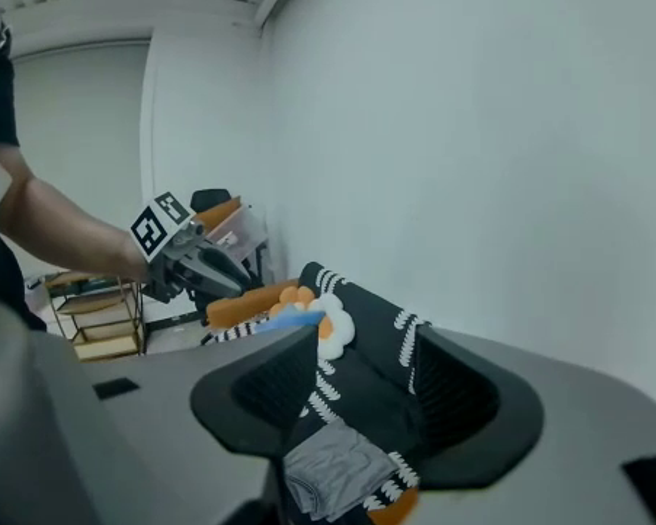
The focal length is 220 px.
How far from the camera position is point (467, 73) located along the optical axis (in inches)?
15.44

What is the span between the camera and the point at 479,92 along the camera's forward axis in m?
0.387

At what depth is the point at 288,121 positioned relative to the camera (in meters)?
1.442

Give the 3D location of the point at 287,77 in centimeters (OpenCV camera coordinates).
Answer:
(-38.2, -141.0, 136.6)

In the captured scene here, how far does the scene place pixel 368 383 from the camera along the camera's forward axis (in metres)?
0.874

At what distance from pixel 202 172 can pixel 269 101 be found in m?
0.903

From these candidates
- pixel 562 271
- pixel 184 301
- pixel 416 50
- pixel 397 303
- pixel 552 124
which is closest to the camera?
pixel 552 124

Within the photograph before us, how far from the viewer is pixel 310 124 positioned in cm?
118.3

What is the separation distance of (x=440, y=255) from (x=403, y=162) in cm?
34.9

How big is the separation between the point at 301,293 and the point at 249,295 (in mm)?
321

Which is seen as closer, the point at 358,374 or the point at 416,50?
the point at 416,50

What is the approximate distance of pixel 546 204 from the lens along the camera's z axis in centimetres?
34.4

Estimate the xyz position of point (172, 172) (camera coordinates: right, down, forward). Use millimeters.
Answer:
(-1308, -675, 1573)

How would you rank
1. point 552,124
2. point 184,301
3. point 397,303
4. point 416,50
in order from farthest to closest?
point 184,301 → point 397,303 → point 416,50 → point 552,124

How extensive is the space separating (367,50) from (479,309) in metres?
1.111

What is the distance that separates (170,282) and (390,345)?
0.775 m

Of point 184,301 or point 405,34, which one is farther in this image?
point 184,301

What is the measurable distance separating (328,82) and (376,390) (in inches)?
59.06

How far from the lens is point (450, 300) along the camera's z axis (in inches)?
25.79

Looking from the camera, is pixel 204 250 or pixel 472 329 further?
pixel 472 329

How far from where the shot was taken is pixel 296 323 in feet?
3.527

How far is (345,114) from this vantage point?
0.890m

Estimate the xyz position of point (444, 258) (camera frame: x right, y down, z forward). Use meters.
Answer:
(0.366, -0.005, 0.637)
